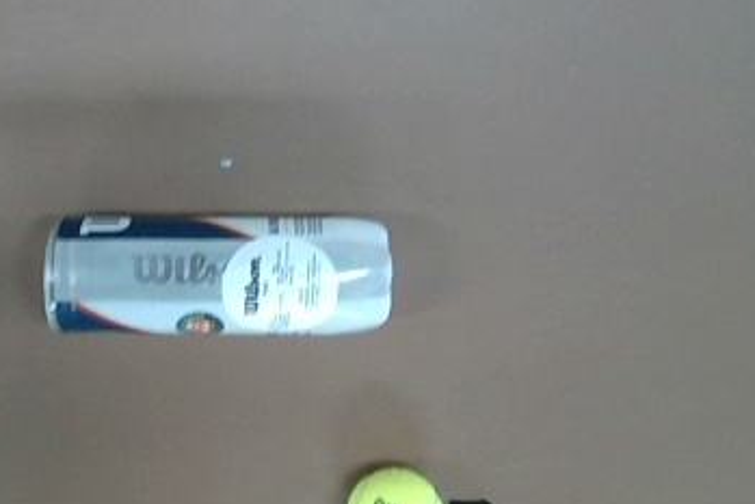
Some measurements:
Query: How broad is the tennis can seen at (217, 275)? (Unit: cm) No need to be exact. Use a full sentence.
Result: The physical width of the tennis can seen at (217, 275) comes out to 7 cm.
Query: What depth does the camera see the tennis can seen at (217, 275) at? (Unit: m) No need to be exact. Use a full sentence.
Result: The estimated depth of the tennis can seen at (217, 275) from the camera is 0.50 m.
